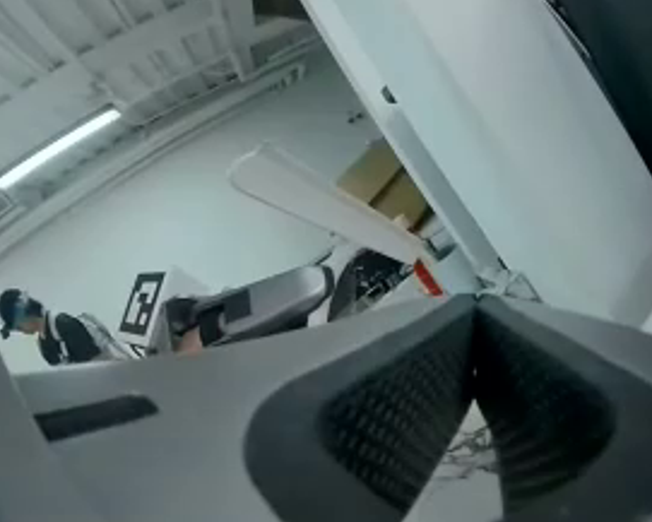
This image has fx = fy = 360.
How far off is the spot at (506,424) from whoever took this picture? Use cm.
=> 10.3
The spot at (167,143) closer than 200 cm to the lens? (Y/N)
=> N
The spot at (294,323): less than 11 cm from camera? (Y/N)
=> N
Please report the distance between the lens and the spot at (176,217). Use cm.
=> 396.9
